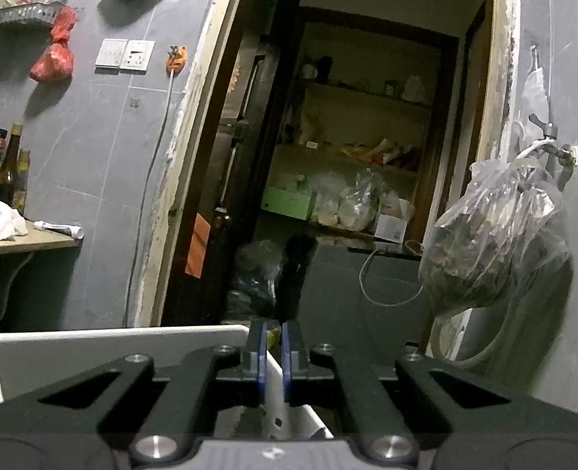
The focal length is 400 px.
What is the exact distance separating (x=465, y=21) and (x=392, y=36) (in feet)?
1.46

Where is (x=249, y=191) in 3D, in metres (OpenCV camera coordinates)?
(-0.177, -0.197, 1.797)

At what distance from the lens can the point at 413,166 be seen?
205.5 cm

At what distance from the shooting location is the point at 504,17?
2.655 ft

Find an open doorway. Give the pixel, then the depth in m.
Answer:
(351, 128), 2.133 m

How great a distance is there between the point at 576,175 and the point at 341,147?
1.57m

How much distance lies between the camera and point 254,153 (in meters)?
1.69

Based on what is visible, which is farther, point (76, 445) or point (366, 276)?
point (366, 276)

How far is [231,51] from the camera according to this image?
3.280 feet

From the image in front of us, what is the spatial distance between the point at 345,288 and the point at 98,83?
0.95m

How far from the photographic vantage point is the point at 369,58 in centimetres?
212.6

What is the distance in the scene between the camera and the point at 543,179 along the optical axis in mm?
559

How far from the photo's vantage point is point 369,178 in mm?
2120

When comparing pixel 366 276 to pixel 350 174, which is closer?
pixel 366 276

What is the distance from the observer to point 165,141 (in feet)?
3.06

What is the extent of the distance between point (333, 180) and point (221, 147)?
27.49 inches

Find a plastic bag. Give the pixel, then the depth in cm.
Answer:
(491, 237), 55.0 cm

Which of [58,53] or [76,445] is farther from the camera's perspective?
[58,53]

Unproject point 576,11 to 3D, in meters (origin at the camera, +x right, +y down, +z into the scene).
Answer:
(0.647, -0.495, 0.618)
